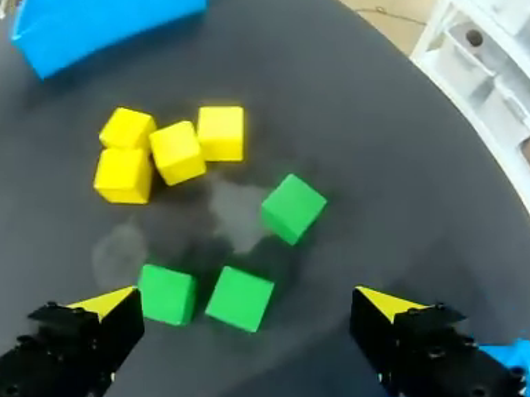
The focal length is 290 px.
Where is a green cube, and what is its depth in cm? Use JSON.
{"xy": [240, 297], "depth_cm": 15.0}
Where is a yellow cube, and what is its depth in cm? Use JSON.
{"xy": [175, 148], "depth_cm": 18.7}
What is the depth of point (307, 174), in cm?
21.3
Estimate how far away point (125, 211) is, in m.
0.197
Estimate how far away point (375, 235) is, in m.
0.196
